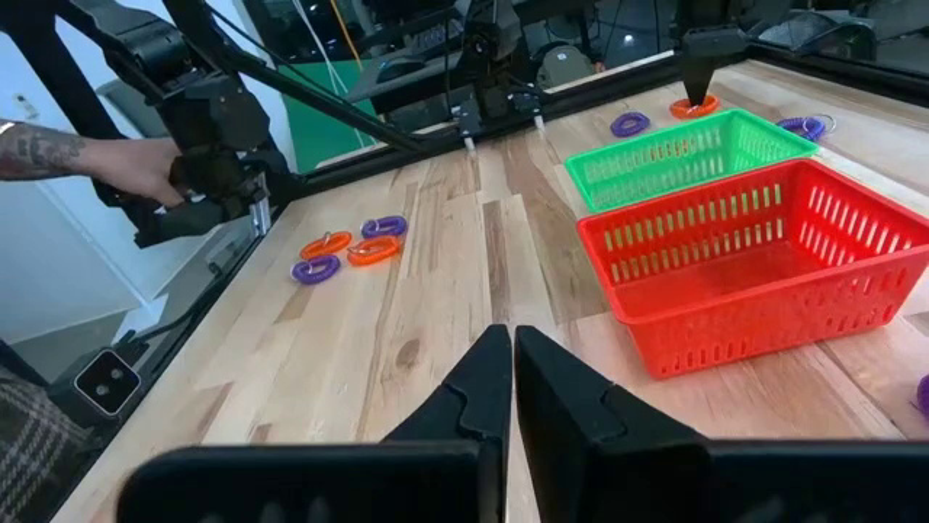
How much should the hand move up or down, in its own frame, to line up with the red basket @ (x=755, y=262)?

Down: 56 millimetres.

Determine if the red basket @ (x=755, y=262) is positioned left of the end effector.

No.

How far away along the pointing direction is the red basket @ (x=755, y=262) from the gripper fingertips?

204 millimetres.

